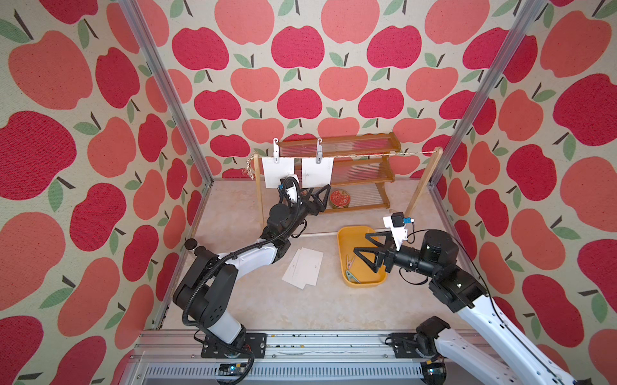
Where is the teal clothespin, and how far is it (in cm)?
(349, 276), 89.0 cm
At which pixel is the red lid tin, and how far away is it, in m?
(339, 198), 1.102 m
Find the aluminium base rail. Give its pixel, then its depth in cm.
(290, 354), 74.2 cm
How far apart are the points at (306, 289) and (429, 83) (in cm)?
91.2
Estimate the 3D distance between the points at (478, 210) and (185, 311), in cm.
106.7
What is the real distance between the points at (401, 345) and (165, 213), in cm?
95.4
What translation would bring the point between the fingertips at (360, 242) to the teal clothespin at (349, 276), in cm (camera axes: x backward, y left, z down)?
-22.0, -0.6, 16.5
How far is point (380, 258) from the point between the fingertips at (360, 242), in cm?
10.1
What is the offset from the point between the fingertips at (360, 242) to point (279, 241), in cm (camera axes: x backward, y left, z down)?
-0.9, 23.3, -0.1
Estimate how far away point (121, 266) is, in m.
0.691
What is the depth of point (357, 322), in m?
0.805
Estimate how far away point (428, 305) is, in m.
0.836
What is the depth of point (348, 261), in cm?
93.2
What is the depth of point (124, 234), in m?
0.698
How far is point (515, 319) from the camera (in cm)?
77.2
